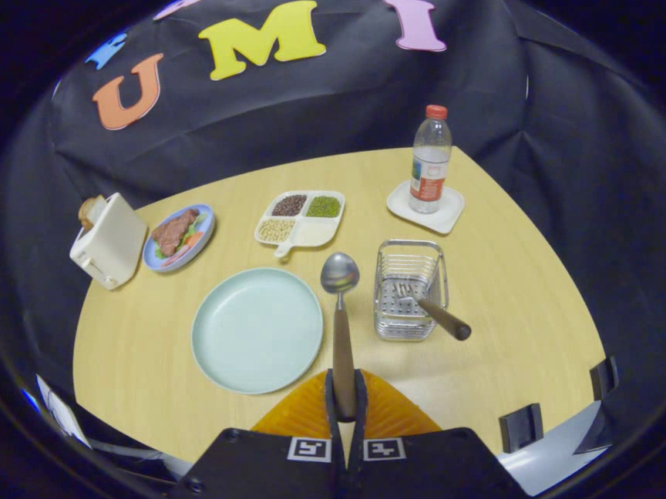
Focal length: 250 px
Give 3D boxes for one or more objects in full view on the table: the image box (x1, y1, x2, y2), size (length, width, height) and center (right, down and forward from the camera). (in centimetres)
1. blue plate: [191, 268, 323, 394], [20.8, 20.5, 2.6], [-11.8, 12.5, 32.5] cm

